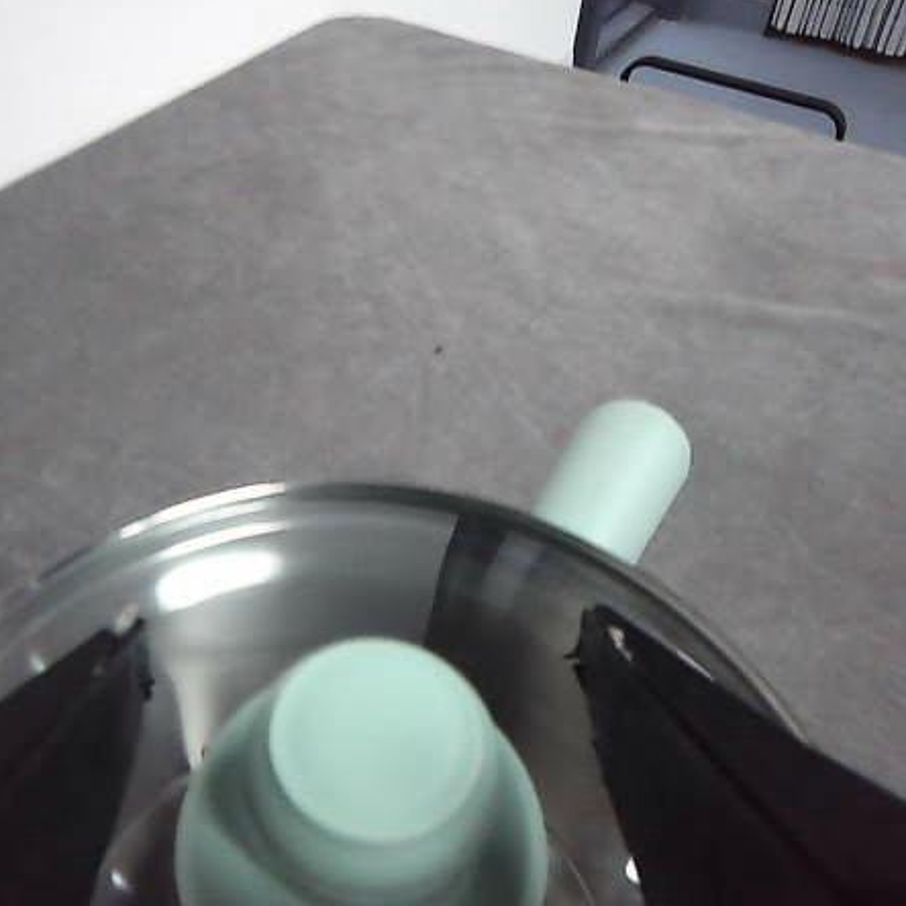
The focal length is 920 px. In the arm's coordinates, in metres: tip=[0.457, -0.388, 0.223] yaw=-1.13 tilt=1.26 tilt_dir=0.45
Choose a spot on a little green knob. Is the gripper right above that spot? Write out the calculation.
Little green knob: pixel (376, 749)
Spot straight below the gripper: (373, 640)
Gap right in the picture ≈ 0.000 m
Gap up in the picture ≈ -0.017 m
Picture right, in the arm's axes = (cos(yaw), sin(yaw)) = (cos(-1.13), sin(-1.13)) = (0.427, -0.904)
Picture up, in the arm's axes = (-sin(yaw), cos(yaw)) = (0.904, 0.427)
Move = gap right × picture right + gap up × picture up = 0.000 × (0.427, -0.904) + (-0.017) × (0.904, 0.427) = (-0.015, -0.007) m
New position = tip + move = (0.457, -0.388) + (-0.015, -0.007) = (0.442, -0.395) m
Distance to move = √((-0.015)² + (-0.007)²) = 0.017 m
Lined up (within 0.02 m)? 0.017 < 0.02, so yes
